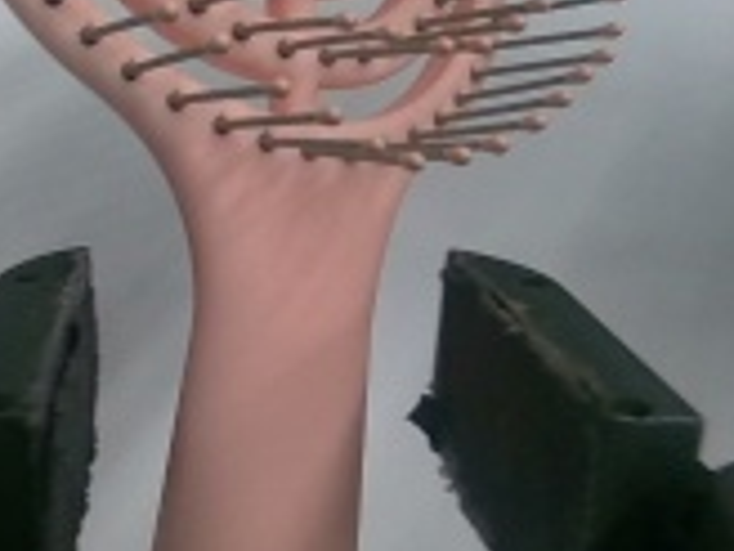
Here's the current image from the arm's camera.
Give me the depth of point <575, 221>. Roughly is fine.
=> 28 centimeters
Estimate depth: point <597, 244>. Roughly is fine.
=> 28 centimeters
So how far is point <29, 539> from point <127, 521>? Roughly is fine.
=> 12 centimeters
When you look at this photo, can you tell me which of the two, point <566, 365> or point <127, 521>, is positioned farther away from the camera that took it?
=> Point <127, 521>
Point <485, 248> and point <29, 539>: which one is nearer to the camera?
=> Point <29, 539>
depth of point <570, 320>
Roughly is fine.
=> 9 centimeters
